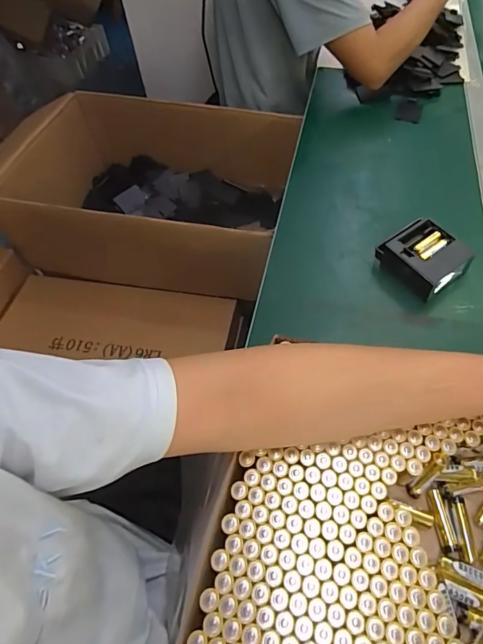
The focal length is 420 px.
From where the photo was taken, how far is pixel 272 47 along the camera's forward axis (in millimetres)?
796

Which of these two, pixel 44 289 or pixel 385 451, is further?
pixel 44 289

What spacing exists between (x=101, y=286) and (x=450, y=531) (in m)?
0.668

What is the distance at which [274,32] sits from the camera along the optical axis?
759mm

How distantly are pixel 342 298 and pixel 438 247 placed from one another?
5.44 inches

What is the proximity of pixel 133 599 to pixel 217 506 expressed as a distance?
0.093 m

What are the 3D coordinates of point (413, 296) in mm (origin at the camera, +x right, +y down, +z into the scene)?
(221, -35, 513)

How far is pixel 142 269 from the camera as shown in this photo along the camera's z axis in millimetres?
771

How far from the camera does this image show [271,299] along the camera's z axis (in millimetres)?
534

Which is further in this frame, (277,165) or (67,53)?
(67,53)

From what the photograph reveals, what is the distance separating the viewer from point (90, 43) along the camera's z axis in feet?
7.014

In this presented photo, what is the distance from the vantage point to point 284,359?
1.157ft

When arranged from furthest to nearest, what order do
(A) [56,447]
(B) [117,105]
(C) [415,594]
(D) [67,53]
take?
(D) [67,53] > (B) [117,105] > (C) [415,594] > (A) [56,447]

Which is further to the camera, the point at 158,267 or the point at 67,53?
the point at 67,53

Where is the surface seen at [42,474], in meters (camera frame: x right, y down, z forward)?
(-0.120, 0.091, 0.296)

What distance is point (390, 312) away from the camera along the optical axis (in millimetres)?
507

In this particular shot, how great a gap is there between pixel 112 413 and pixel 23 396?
0.174 feet

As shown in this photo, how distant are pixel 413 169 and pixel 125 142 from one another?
63.9cm

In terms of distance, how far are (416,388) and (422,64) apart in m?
0.748

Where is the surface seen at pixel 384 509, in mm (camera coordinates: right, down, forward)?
(120, 149, 353)

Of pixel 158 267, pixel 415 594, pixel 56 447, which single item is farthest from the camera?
pixel 158 267

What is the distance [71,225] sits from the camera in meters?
0.724

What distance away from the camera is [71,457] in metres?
0.297
